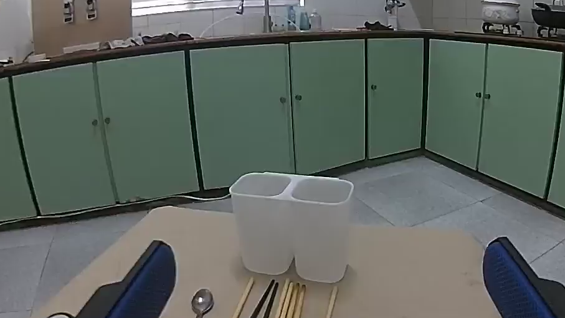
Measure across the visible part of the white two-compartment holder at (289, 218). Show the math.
Actual span: about 14.3 cm
Opposite edges: (236, 222), (349, 231)
Span in the image = sqrt((349 - 236)^2 + (231 - 222)^2) = 113 px
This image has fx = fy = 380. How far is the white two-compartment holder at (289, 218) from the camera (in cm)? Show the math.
Depth = focal length * actual span / span in the image = 380 * 14.3 / 113 = 48.1 cm
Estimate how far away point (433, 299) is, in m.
0.429
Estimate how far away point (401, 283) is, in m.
0.466
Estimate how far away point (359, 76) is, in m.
2.040
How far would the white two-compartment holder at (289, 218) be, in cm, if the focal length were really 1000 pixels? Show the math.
Depth = focal length * actual span / span in the image = 1000 * 14.3 / 113 = 126.5 cm
